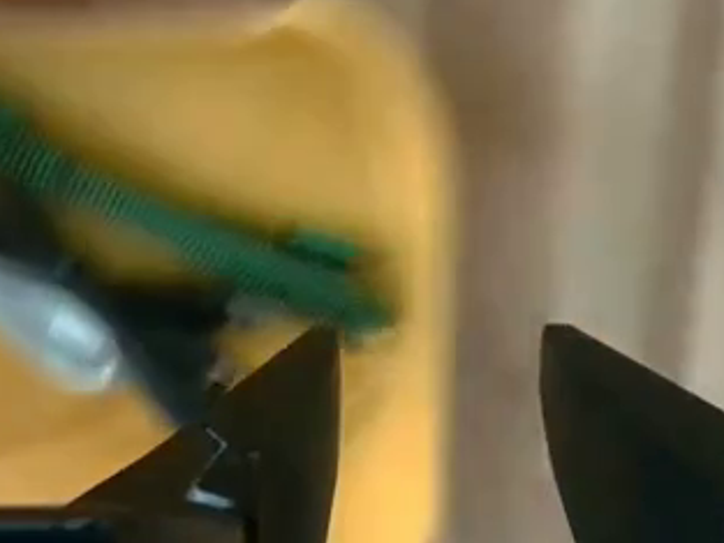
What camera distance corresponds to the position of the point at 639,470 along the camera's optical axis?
0.249 ft

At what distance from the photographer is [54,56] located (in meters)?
0.21

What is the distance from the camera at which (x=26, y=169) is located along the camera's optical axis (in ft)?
0.71

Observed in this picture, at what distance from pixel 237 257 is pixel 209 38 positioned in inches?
2.90

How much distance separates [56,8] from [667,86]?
0.578 feet

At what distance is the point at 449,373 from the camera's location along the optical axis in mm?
243

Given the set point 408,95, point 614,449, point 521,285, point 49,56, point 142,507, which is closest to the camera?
point 142,507

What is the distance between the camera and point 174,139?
8.67 inches

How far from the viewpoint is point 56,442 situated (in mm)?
242

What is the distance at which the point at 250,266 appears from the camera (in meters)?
0.22

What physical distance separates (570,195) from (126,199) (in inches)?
5.11

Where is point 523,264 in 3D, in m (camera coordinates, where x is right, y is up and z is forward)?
(0.050, 0.002, 0.228)

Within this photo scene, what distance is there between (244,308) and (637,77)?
13.3 centimetres

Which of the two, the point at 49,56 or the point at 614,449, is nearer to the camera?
the point at 614,449

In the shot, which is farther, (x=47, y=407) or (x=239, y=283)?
(x=47, y=407)

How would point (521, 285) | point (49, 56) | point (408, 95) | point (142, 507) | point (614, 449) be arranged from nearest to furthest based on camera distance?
point (142, 507) → point (614, 449) → point (408, 95) → point (49, 56) → point (521, 285)

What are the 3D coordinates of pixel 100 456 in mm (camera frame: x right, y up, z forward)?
(-80, -56, 234)

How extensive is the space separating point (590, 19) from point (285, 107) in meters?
0.09

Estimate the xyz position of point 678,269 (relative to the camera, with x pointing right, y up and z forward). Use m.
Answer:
(0.096, 0.001, 0.224)

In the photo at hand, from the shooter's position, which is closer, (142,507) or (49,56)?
(142,507)

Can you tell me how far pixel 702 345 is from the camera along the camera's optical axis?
0.757 feet

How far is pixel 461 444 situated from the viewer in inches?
9.89

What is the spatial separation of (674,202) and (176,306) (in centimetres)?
15.2
